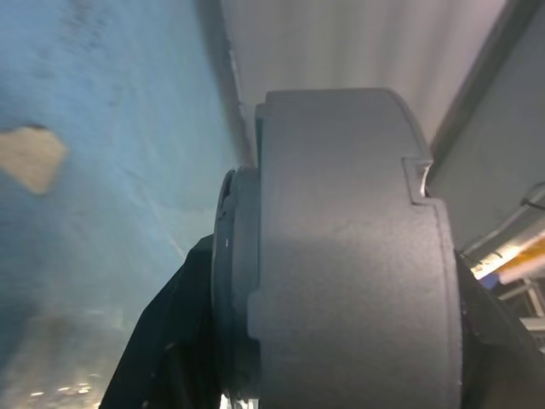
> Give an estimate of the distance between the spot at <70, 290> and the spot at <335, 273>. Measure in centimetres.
Estimated: 11.5 cm.
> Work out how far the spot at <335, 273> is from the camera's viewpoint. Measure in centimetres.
About 5.8 cm from the camera.
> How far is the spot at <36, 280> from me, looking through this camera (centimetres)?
About 11.0 cm from the camera.
